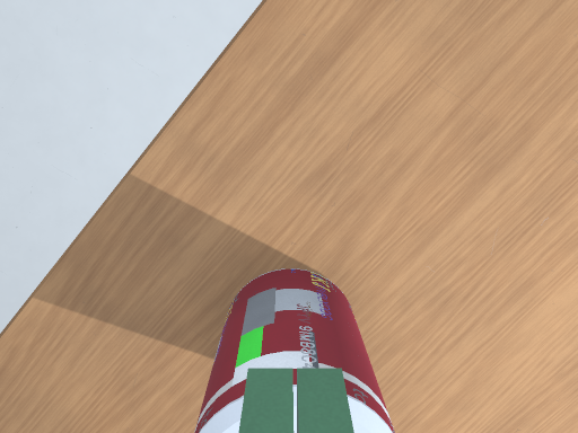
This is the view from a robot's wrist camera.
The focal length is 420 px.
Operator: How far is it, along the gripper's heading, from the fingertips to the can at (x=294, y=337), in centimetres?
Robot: 6.7 centimetres in the pointing direction.
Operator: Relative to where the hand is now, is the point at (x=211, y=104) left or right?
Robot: Looks like left.
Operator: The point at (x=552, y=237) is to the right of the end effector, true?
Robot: Yes
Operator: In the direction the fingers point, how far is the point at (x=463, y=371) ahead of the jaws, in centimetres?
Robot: It's 14.2 centimetres.
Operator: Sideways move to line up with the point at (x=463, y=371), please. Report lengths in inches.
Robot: 4.1 inches right, approximately.
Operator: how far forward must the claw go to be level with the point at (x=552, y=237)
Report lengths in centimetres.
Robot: 14.7 centimetres or so.
